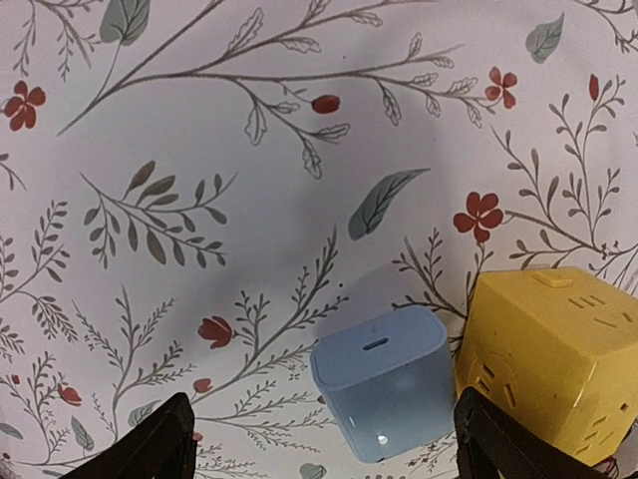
the spot at <128, 303> distance from viewpoint (cm): 10
viewer distance to the spot at <98, 350> (cm): 10
the spot at <419, 41> distance from lens (cm): 9
the spot at <32, 257> range from camera (cm): 9
straight-line distance the spot at <104, 310> to the spot at <297, 311> (cm): 7
measured depth of the spot at <297, 311> (cm): 11
distance camera to the spot at <261, 265> (cm): 10
the spot at <419, 41> ↔ the spot at <128, 303> distance (cm): 13
